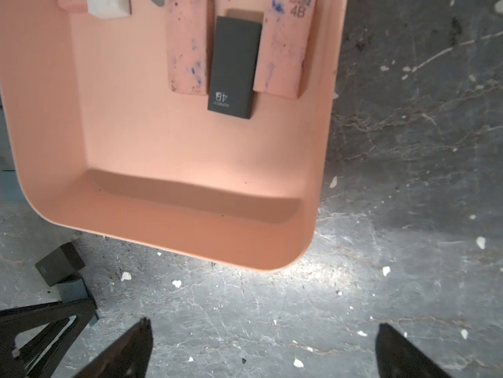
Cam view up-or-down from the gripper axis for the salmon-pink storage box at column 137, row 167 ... Up.
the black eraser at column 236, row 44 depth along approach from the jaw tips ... 0.083 metres.
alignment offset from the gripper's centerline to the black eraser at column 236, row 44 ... Left: 0.018 metres / up: 0.105 metres.
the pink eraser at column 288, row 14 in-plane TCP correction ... Right: 0.010 metres / up: 0.116 metres.
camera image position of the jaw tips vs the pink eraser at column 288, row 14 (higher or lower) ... Lower.
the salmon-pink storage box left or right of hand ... Left.
